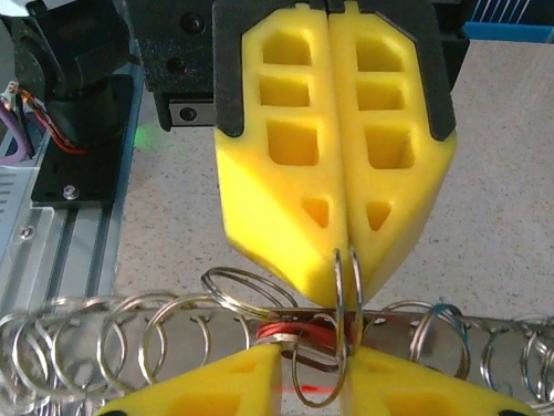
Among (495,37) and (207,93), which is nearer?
(207,93)

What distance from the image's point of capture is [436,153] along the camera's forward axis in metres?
0.088

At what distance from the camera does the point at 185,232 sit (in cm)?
40.2

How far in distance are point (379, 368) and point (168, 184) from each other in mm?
385

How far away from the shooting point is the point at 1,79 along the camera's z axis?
523 millimetres

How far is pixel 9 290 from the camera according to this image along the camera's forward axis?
0.353 m

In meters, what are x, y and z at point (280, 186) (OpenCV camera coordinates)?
(0.001, -0.004, 0.082)

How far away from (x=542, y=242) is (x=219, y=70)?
0.445 metres

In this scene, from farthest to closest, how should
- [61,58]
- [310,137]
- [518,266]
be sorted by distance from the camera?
[518,266] → [61,58] → [310,137]

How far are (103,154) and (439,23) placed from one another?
379 mm

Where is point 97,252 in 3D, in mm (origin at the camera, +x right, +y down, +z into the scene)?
(-154, 38, 381)

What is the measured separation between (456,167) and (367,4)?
16.84 inches

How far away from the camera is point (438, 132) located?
0.089 meters

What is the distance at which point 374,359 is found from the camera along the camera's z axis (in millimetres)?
80

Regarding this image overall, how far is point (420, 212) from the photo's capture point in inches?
3.40

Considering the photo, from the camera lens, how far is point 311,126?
8.8 centimetres

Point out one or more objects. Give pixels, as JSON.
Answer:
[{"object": "keyring", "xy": [348, 289]}, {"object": "red-headed key", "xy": [289, 331]}]
